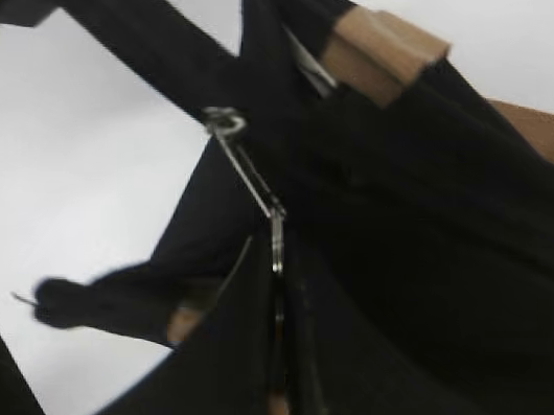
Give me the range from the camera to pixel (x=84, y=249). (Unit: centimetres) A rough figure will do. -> 30 cm.
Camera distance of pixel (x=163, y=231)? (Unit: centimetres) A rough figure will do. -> 29 cm.
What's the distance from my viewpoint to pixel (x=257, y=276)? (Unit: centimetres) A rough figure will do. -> 10 cm.
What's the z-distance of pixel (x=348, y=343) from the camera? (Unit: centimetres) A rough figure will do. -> 8 cm.
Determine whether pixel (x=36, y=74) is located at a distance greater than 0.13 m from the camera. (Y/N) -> Y.
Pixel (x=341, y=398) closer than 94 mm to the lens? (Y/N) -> Y.
